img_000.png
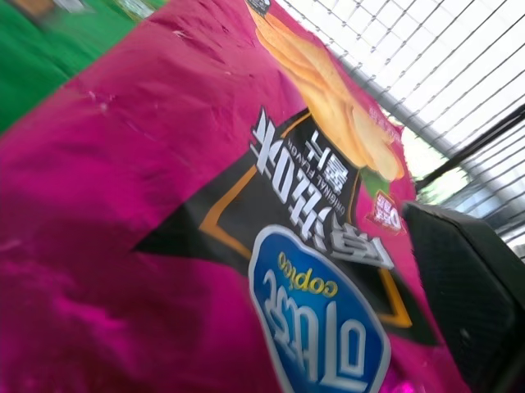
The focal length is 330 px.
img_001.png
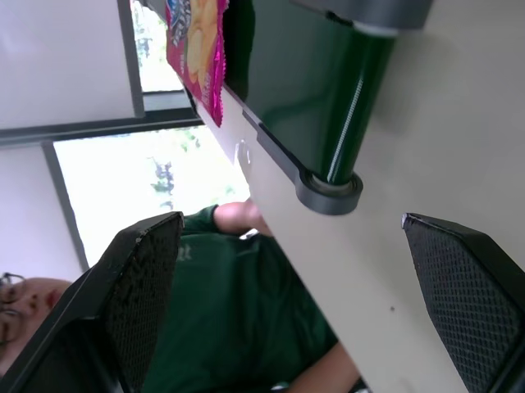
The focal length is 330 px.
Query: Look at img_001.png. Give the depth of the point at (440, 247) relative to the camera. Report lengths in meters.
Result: About 0.081 m
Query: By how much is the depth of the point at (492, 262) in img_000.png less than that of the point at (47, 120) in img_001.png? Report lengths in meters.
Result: 0.823 m
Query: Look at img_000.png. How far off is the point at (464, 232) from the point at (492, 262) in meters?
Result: About 0.009 m
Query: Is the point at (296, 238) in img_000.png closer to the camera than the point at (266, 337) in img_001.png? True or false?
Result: True
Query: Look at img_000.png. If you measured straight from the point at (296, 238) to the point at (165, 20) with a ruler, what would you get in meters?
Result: About 0.088 m
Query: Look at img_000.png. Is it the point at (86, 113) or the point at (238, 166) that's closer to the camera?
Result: The point at (86, 113)
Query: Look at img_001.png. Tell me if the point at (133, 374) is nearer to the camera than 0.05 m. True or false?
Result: False
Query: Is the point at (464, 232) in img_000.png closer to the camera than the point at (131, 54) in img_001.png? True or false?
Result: True
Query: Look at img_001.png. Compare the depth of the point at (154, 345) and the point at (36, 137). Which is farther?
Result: The point at (36, 137)
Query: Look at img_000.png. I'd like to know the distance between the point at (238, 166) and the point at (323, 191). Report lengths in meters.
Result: About 0.043 m
